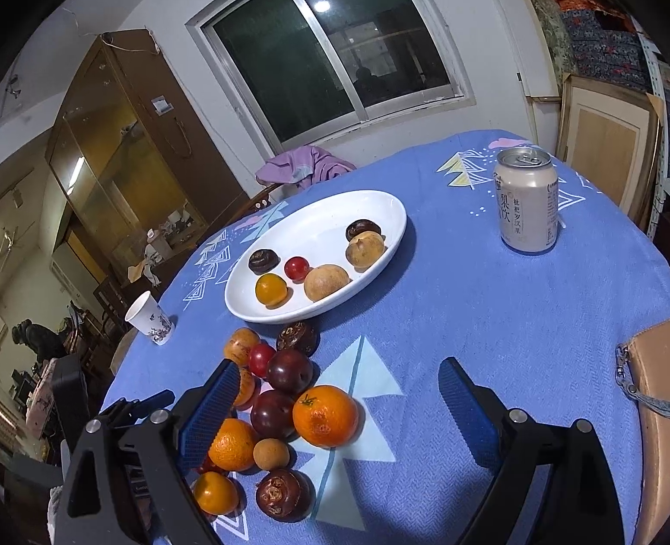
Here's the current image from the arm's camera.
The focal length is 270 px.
Prompt: I'm checking: the point at <517, 323> further than 8 centimetres from the camera?
A) Yes B) No
Response: A) Yes

Prompt: What's the difference between how far the point at <176, 147> is and how far the point at <498, 323> is from the camera?
A) 61 centimetres B) 87 centimetres
Response: B) 87 centimetres

Prompt: The point at <231, 472> or the point at <219, 407>: which one is nearer the camera?
A) the point at <219, 407> B) the point at <231, 472>
Response: A) the point at <219, 407>

Prompt: Quick one: depth of the point at <183, 123>?
A) 442 centimetres B) 110 centimetres C) 55 centimetres D) 220 centimetres
Response: B) 110 centimetres

Prompt: Determine the distance from the point at <231, 472> to the point at <183, 123>.
A) 153 centimetres B) 74 centimetres
Response: A) 153 centimetres

Prompt: The point at <517, 323> from the point at <219, 407>, distance?
A) 217 centimetres B) 21 centimetres C) 99 centimetres D) 45 centimetres
Response: B) 21 centimetres

Prompt: Can you tell if the point at <208, 194> is more than 60 centimetres away from the camera?
A) Yes B) No
Response: A) Yes

